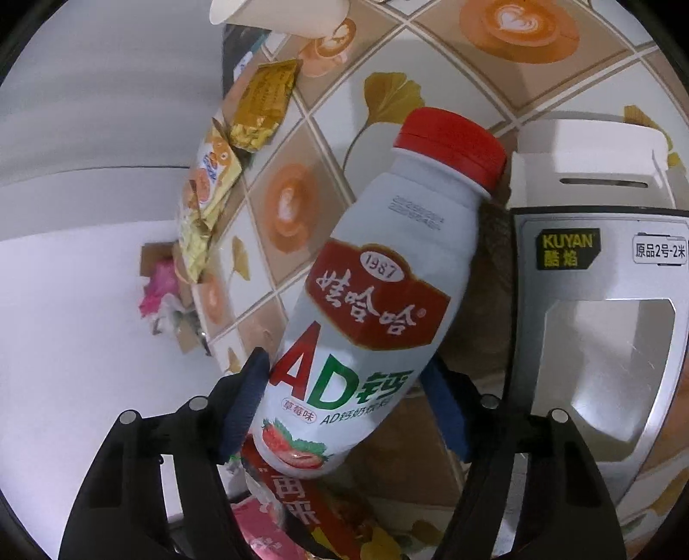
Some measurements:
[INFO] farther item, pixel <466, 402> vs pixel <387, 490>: pixel <387, 490>
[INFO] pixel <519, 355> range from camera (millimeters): 69
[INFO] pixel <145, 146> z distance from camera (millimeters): 722
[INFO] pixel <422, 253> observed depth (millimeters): 79
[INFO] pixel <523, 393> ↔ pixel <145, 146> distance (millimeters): 1204
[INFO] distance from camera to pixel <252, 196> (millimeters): 223
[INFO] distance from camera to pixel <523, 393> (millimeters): 68
